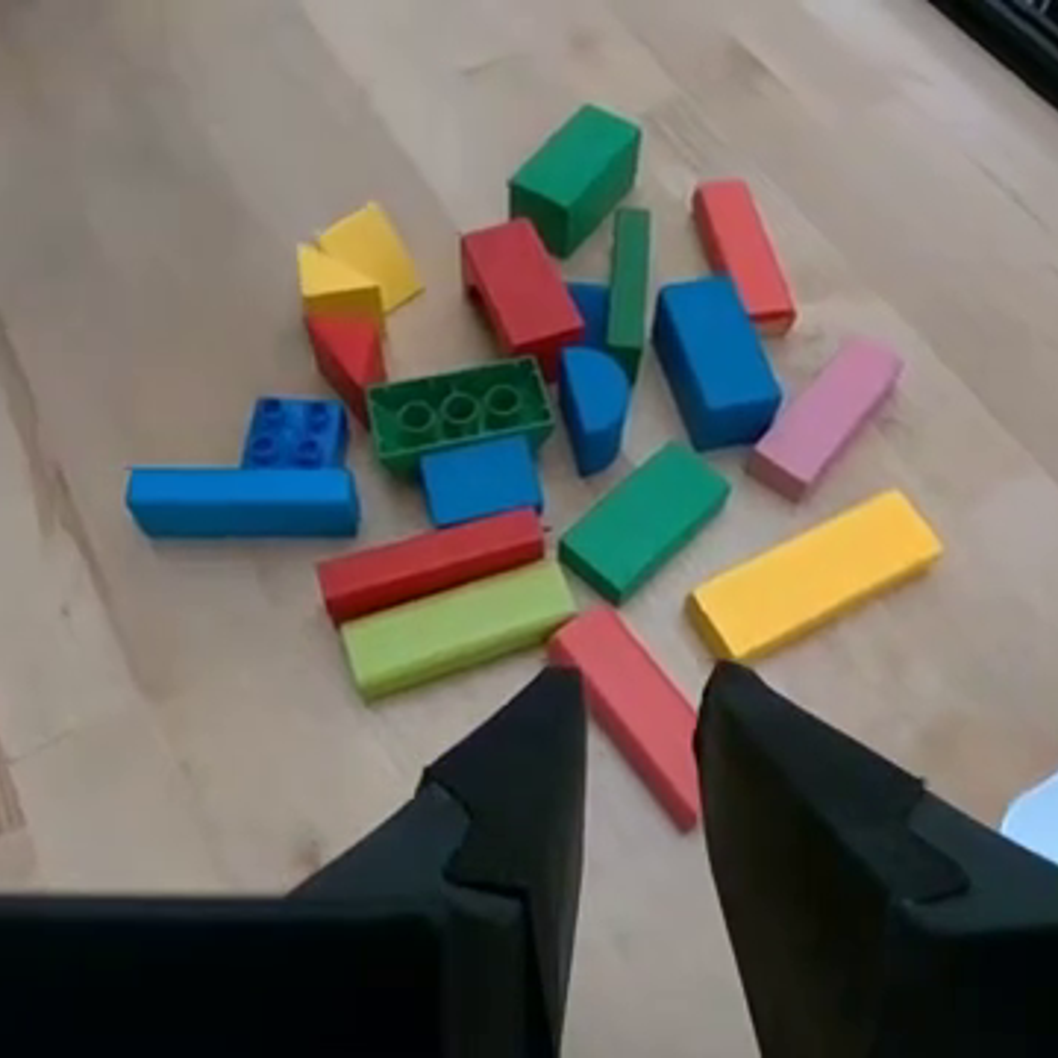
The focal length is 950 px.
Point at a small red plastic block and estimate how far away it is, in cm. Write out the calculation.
Pixel: (636, 703)
Endpoints: (611, 739), (677, 690)
Apparent span = √((677 − 611)² + (739 − 690)²) = 82 px
Actual span ≈ 2.6 cm
Distance = focal length × actual span / apparent span = 950 × 2.6 / 82 = 30.1 cm
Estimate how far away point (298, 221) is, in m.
0.42
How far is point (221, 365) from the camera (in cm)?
37.9
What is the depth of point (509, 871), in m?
0.06
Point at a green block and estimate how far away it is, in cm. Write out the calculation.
Pixel: (650, 515)
Endpoints: (612, 489), (675, 551)
Apparent span = √((675 − 612)² + (551 − 489)²) = 88 px
Actual span ≈ 3.2 cm
Distance = focal length × actual span / apparent span = 950 × 3.2 / 88 = 34.5 cm
